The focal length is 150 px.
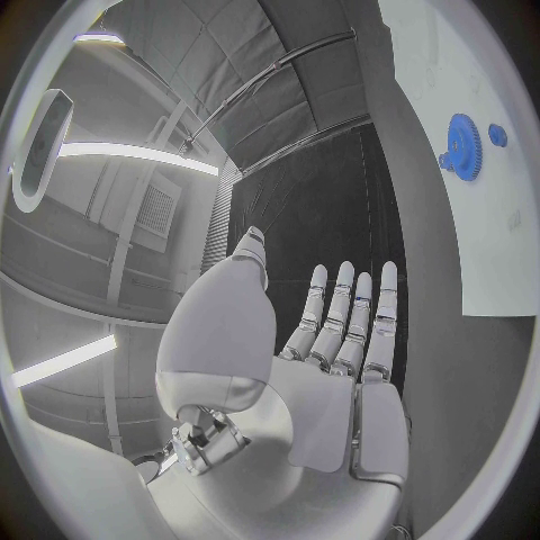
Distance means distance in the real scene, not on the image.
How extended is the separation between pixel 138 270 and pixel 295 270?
1741 mm

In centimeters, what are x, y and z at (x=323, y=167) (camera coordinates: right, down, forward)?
(33.1, -53.0, 86.3)

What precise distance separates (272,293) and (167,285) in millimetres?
1439

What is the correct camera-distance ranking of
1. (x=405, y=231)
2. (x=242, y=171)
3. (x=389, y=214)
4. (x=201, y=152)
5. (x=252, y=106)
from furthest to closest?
(x=201, y=152), (x=242, y=171), (x=252, y=106), (x=389, y=214), (x=405, y=231)

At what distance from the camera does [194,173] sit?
6.574 feet

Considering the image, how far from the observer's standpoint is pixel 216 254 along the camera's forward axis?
1609 mm

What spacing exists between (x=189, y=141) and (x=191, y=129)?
1.938m

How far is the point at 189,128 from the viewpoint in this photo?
6.374 ft

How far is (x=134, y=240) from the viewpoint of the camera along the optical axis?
1357 mm

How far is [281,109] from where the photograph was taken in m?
0.869

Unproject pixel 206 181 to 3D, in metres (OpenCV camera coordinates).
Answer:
(-1.037, -1.130, 2.152)

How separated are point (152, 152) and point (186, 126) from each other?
4.353ft

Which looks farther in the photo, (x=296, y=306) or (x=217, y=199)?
(x=217, y=199)

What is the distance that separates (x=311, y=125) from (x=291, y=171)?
0.333 m

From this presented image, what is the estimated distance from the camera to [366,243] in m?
0.690

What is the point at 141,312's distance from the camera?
1.307 meters

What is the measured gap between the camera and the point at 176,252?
68.93 inches

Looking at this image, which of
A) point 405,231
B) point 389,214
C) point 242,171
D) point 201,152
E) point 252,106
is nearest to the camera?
point 405,231

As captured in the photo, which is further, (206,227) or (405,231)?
(206,227)

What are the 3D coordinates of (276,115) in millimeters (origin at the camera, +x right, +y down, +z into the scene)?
(33, -912, 908)

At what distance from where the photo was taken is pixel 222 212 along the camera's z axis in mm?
1690

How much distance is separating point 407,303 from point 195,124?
3.260m

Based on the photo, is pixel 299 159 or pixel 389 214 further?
pixel 299 159
